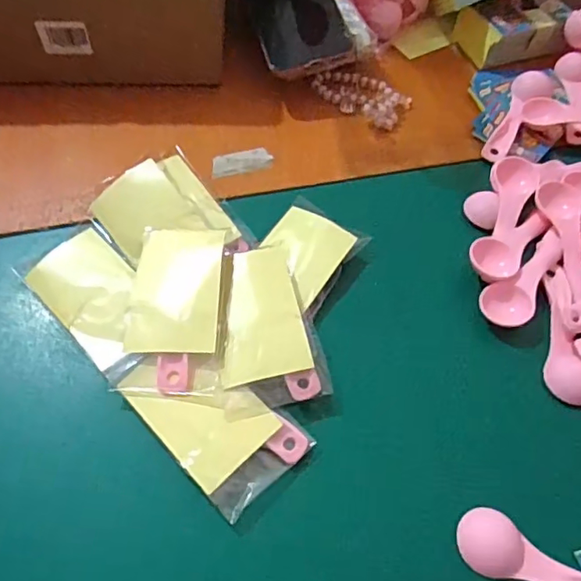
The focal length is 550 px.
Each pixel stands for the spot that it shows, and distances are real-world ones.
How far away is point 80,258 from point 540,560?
34.9 centimetres

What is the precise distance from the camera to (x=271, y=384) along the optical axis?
350mm

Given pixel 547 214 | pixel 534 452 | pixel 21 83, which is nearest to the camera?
pixel 534 452

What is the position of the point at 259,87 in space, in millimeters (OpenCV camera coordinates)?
(-29, -192, 518)

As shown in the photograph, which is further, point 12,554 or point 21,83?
point 21,83

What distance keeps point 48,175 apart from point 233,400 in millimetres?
253

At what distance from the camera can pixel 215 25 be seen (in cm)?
50.2

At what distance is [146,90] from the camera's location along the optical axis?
0.519m

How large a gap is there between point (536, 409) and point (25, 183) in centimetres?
42.3

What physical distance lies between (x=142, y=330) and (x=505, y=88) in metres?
0.401

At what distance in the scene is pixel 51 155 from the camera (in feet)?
1.509

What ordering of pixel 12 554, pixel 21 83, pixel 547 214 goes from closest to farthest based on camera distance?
pixel 12 554, pixel 547 214, pixel 21 83

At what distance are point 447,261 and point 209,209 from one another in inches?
7.23

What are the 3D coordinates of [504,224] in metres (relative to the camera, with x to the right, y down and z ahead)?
(0.166, -0.051, 0.425)

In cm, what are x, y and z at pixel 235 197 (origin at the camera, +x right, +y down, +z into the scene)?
(-4.4, -7.3, 43.3)

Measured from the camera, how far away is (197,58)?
1.687ft

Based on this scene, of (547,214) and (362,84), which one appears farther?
(362,84)

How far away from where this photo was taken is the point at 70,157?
0.460 m

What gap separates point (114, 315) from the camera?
365mm

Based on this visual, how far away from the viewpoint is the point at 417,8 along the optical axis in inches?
21.56

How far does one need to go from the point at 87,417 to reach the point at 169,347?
6.9 cm

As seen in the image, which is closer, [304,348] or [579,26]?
[304,348]

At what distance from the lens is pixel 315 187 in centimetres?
45.1
